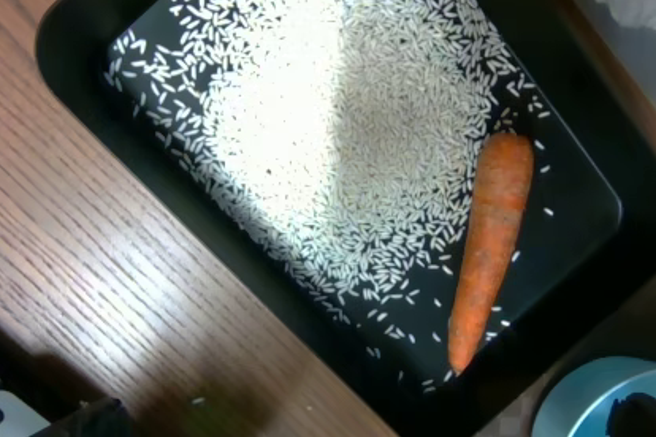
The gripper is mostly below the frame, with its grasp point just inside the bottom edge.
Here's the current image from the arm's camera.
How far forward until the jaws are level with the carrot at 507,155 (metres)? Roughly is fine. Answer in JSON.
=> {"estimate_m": 0.17}
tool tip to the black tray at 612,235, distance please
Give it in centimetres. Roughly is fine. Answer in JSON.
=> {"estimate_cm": 25}
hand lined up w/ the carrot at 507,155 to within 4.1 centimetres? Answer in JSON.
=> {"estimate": false}
